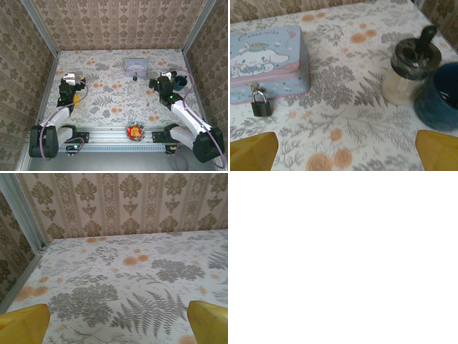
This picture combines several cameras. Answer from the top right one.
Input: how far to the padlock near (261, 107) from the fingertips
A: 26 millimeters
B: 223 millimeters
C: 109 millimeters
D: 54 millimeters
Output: B
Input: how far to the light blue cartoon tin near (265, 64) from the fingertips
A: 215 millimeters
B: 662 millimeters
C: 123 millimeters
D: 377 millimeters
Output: A
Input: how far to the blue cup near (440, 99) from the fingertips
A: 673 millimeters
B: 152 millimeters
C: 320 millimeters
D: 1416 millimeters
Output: B
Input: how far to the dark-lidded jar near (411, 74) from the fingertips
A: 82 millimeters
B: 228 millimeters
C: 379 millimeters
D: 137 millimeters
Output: D
